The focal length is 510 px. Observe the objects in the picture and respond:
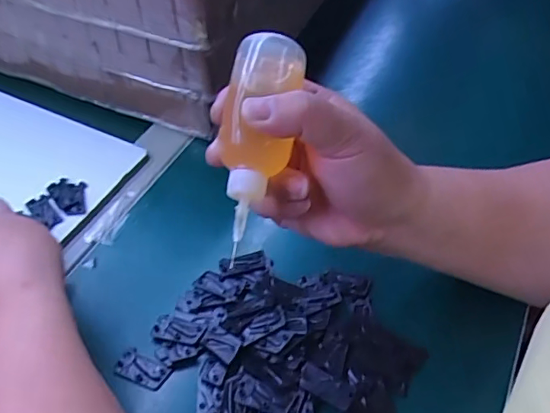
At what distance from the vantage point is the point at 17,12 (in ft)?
1.422

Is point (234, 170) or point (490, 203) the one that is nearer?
point (234, 170)

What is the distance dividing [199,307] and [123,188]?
0.427ft

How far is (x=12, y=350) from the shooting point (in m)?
0.232

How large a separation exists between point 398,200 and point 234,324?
0.135 metres

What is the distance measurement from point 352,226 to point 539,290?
0.461ft

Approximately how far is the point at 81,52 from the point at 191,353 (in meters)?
0.279

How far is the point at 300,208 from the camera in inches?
11.27

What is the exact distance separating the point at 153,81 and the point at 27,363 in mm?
274

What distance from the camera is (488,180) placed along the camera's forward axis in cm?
33.0

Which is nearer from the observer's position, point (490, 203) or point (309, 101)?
point (309, 101)

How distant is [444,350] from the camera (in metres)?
0.340

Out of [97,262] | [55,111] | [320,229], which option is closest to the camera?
[320,229]

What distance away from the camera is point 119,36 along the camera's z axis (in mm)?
398

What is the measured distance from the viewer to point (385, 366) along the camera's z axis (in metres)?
0.323

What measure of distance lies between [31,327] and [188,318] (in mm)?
122

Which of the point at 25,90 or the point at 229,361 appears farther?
the point at 25,90

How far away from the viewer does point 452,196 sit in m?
0.303

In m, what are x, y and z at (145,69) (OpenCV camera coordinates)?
(-0.107, -0.113, 0.426)

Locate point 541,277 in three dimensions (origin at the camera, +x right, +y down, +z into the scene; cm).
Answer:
(16.8, 4.5, 32.5)

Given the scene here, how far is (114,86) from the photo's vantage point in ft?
1.543

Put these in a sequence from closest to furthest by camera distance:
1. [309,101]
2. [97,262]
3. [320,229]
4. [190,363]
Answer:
1. [309,101]
2. [320,229]
3. [190,363]
4. [97,262]

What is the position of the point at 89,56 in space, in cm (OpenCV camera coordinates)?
(-16.1, -13.0, 44.5)
